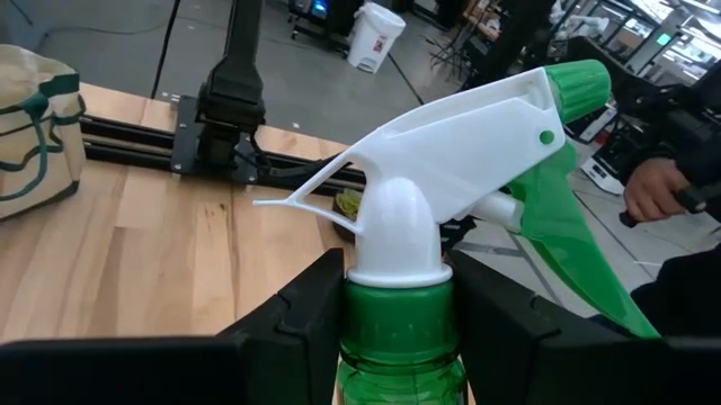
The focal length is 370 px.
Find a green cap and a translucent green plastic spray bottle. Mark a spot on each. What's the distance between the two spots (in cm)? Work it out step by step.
Green cap: at (579, 78), depth ≈ 10.2 cm
Translucent green plastic spray bottle: at (479, 141), depth ≈ 8.9 cm
Difference in the image plane ≈ 3.8 cm
Depth difference = 10.2 - 8.9 = 1.3 cm
Distance = √(difference in the image plane² + depth difference²) = √(3.8² + 1.3²) = 4.0 cm
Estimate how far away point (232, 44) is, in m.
0.490
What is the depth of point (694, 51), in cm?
362.8
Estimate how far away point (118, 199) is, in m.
0.474
